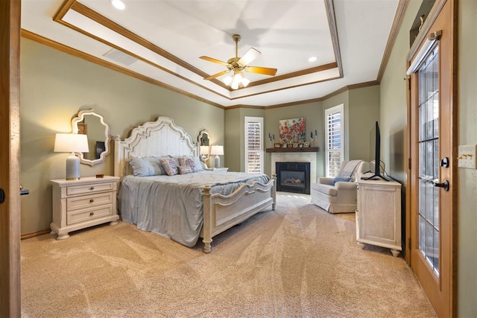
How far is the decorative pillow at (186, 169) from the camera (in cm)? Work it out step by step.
Endpoints: (178, 170), (192, 170)
Real span ≈ 28.4 cm
Apparent span = 192 - 178 = 14 px
Focal length ≈ 200 px
Depth = focal length × real span / apparent span = 200 × 28.4 / 14 = 405.7 cm
